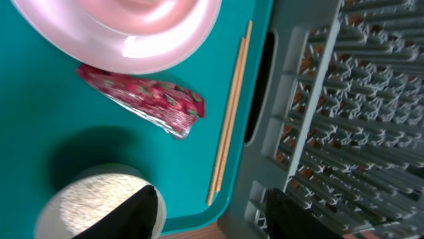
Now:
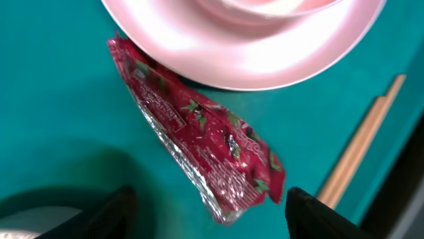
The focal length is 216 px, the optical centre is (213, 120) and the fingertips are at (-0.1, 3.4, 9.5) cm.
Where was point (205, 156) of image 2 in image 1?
[158, 110]
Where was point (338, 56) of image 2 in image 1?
[208, 29]
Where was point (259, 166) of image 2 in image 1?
[187, 103]
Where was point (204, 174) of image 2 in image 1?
[162, 119]
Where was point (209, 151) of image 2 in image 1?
[159, 107]
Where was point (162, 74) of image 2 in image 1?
[118, 78]
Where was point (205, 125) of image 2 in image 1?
[151, 95]
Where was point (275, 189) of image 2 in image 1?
[200, 111]
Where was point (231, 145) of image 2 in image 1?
[169, 100]
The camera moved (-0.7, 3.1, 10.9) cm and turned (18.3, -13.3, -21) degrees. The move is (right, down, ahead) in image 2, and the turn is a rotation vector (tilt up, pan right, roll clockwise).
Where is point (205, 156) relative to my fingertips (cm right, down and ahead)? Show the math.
Match in image 1: (158, 110)
Lens distortion: small
Corrected for the turn = (158, 110) rotated by (-18.3, 13.3, 21) degrees = (202, 168)
Shift in y = 168 − 156 = 12 px
Pixels from centre = 168 − 120 = 48 px
Depth = (focal length × move down − pixels from centre × move ahead) ÷ shift = (216 × 3.1 − 48 × 10.9) ÷ 12 = (669.6 − 523.2) ÷ 12 = 146.4 ÷ 12 = 12.2 cm
Right of the camera = (x − centre x) × depth ÷ focal length = (205 − 213) × 12.2 ÷ 216 = -0.5 cm
Down from the camera = (y − centre y) × depth ÷ focal length = (156 − 120) × 12.2 ÷ 216 = 2.0 cm
From the fingertips = (right, down, depth) − fingertips = (-0.5, 2.0, 12.2) − (-0.1, 3.4, 9.5) = (-0.4, -1.4, 2.7) cm
Between the fingers? no
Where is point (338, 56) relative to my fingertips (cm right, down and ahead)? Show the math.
Match in image 1: (208, 29)
Lens distortion: small
Corrected for the turn = (208, 29) rotated by (-18.3, 13.3, 21) degrees = (276, 113)
Shift in x = 276 − 338 = -62 px
Pixels from centre = 276 − 213 = 63 px
Depth = (focal length × move right − pixels from centre × move ahead) ÷ shift = (216 × (-0.7) − 63 × 10.9) ÷ (-62) = (-151.2 − 686.7) ÷ (-62) = -837.9 ÷ (-62) = 13.5 cm
Right of the camera ≈ 8.0 cm
Down from the camera ≈ -4.1 cm
From the fingertips = (right, down, depth) − fingertips = (8.0, -4.1, 13.5) − (-0.1, 3.4, 9.5) = (8.1, -7.5, 4.0) cm
Between the fingers? no
